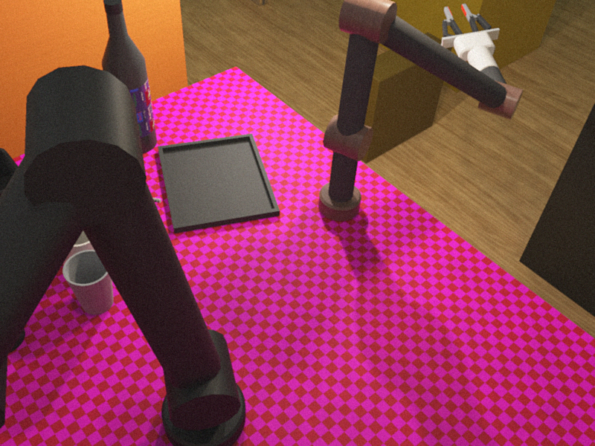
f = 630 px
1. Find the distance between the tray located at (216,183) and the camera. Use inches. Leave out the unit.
46.4
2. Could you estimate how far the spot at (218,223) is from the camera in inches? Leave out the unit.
43.4
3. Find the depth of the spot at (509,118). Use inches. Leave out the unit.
45.8
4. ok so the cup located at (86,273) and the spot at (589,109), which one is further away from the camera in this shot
spot at (589,109)
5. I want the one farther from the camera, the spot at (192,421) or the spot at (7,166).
spot at (7,166)
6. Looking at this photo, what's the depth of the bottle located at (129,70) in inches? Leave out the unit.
43.1
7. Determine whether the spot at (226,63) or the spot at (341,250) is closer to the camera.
spot at (341,250)
